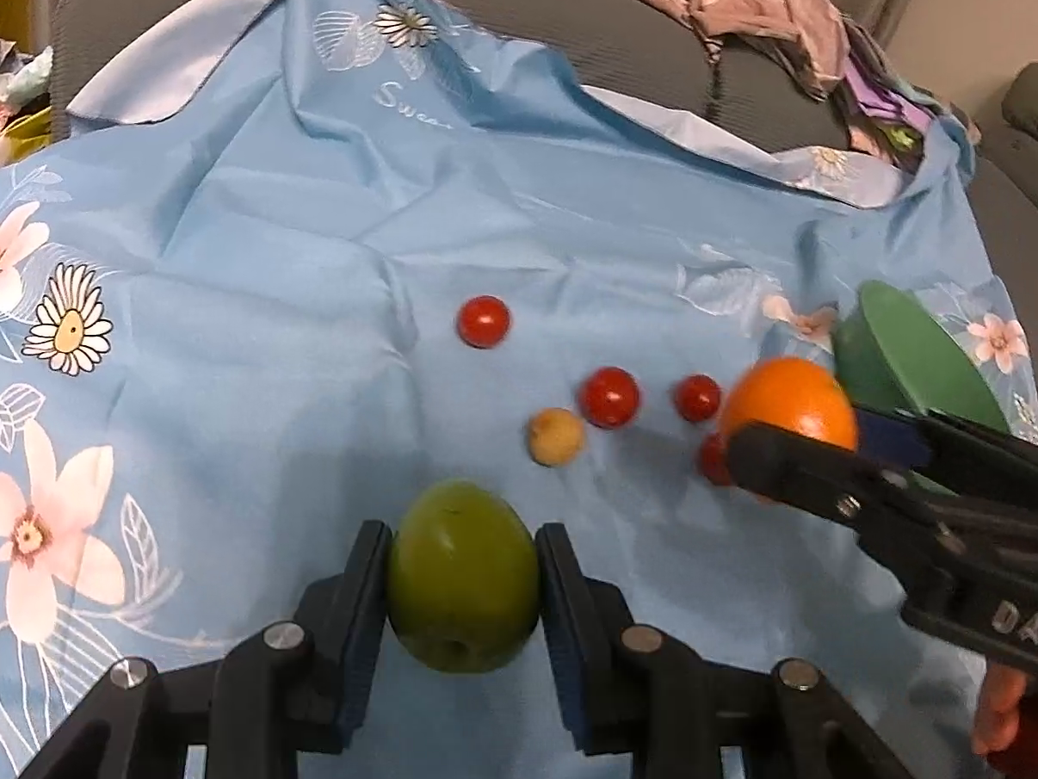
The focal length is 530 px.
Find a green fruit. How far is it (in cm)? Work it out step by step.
Pixel: (465, 588)
Endpoints: (387, 577), (540, 577)
Size in pixels = 540 - 387 = 153 px
Physical size: about 3.0 cm
Distance from the camera = focal length * physical size / size in pixels = 530 * 3.0 / 153 = 10.4 cm
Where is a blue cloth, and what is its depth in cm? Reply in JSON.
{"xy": [262, 325], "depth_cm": 21.6}
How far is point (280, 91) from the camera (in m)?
0.37
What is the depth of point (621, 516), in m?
0.23
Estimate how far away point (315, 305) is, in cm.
22.8
